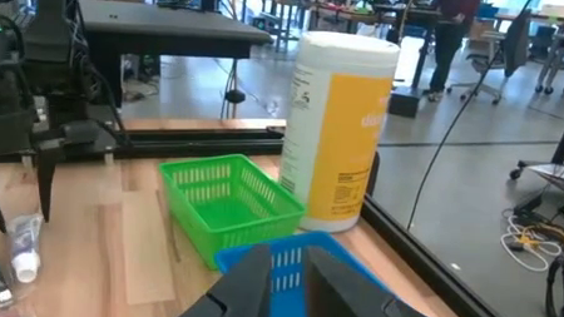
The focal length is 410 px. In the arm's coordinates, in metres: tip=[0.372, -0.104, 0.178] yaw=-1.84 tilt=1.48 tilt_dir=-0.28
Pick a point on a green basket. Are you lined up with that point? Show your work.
Green basket: at (232, 208)
Going straight down, the gripper lands: below the image
Offset right in the image ≈ -0.021 m
Offset up in the image ≈ 0.355 m
Image right, in the arm's axes = (cos(yaw), sin(yaw)) = (cos(-1.84), sin(-1.84)) = (-0.266, -0.964)
Image up, in the arm's axes = (-sin(yaw), cos(yaw)) = (0.964, -0.266)
Move = offset right · image right + offset up · image up = -0.021 · (-0.266, -0.964) + 0.355 · (0.964, -0.266) = (0.348, -0.074) m
Goal = tip + move = (0.372, -0.104) + (0.348, -0.074) = (0.720, -0.178) m
Length of the move = √(0.348² + (-0.074)²) = 0.356 m
Lined up (within 0.02 m)? 0.356 ≥ 0.02, so no
